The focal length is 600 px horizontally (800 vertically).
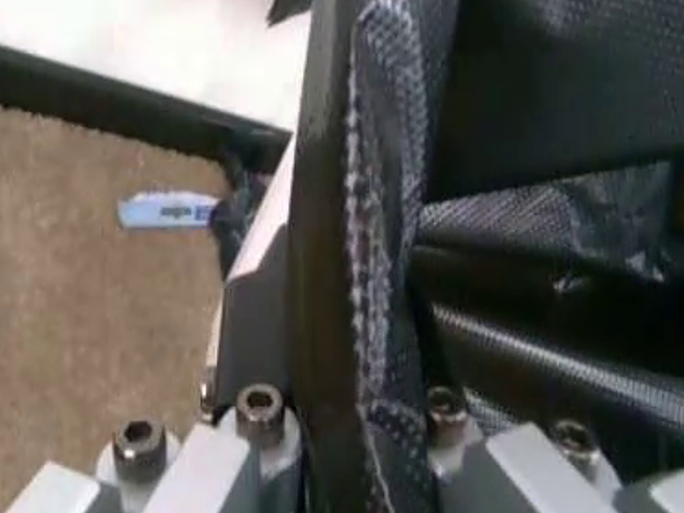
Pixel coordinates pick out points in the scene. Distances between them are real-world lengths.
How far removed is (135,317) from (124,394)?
2.01 inches

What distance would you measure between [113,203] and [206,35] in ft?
0.448

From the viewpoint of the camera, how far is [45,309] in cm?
43.7

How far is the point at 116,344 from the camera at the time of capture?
46.5 centimetres

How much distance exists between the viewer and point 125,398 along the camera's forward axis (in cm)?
45.6

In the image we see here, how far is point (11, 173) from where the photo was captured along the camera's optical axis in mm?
449

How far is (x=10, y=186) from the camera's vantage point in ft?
1.462

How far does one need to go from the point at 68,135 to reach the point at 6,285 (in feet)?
0.381

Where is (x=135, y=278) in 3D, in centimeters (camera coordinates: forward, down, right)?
(49.1, 1.4, -17.7)

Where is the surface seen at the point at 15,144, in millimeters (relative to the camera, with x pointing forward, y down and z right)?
(456, -69, -267)

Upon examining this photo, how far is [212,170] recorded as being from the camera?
568 mm

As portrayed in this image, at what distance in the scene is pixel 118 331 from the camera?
0.469 meters

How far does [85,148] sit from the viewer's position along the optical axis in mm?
494

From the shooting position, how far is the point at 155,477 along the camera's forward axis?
0.085 meters

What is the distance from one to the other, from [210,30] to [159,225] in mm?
140

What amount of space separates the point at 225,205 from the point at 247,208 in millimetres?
22

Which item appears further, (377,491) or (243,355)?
(243,355)

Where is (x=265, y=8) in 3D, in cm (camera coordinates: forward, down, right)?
(45.5, -14.3, -6.0)

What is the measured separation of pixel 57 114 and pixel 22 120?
28mm
